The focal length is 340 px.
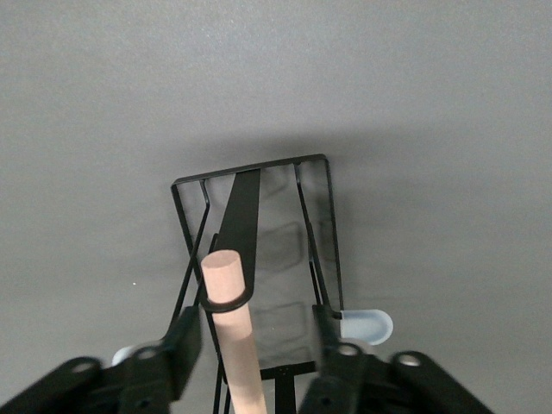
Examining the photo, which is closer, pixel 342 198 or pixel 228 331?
pixel 228 331

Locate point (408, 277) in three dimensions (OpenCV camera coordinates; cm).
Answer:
(12.5, 6.4, 32.1)

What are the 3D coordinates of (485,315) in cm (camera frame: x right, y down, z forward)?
(21.2, 10.7, 34.0)

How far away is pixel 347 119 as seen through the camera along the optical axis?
0.267 metres

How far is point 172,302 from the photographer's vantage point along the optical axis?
32.1cm

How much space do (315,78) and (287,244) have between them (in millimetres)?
142

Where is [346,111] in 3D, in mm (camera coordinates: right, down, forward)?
(54, -79, 265)

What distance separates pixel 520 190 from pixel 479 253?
0.066 m

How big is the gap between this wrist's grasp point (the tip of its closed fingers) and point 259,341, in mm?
192

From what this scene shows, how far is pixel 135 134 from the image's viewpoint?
26.6 cm

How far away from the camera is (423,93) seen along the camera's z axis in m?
0.262

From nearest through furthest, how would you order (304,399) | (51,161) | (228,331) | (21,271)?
(304,399), (228,331), (51,161), (21,271)

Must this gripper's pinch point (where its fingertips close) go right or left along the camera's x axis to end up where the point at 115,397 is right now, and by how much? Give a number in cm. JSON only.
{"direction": "left", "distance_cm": 4.1}

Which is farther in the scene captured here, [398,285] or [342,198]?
[398,285]

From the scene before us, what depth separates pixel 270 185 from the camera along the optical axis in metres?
0.284

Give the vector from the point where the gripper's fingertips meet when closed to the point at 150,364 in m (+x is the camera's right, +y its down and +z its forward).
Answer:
(-0.032, -0.012, -0.056)

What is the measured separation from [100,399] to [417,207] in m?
0.270

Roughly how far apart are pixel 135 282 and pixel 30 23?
0.718 ft

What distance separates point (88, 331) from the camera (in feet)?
1.085

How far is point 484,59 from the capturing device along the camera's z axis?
0.836 ft

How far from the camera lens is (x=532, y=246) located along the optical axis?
31.3cm

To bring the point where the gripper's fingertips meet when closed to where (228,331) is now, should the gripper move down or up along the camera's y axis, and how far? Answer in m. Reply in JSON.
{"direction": "up", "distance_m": 0.019}

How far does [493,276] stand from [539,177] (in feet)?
0.332

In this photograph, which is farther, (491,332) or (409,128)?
(491,332)

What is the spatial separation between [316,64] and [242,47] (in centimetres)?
5.7

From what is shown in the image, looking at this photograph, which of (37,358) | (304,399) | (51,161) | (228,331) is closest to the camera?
(304,399)

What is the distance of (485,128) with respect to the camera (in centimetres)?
27.3
